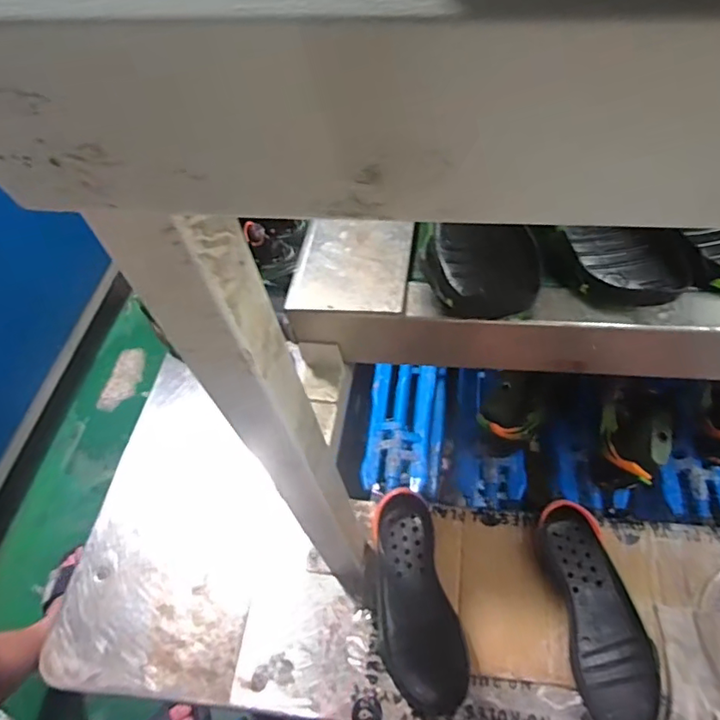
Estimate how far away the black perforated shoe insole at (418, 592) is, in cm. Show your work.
Opposite edges: (384, 496), (444, 718)
Real size ≈ 26.9 cm
Size in pixels = sqrt((444 - 384)^2 + (718 - 496)^2) = 230 px
Focal length ≈ 550 px
Depth = focal length * real size / size in pixels = 550 * 26.9 / 230 = 64.3 cm
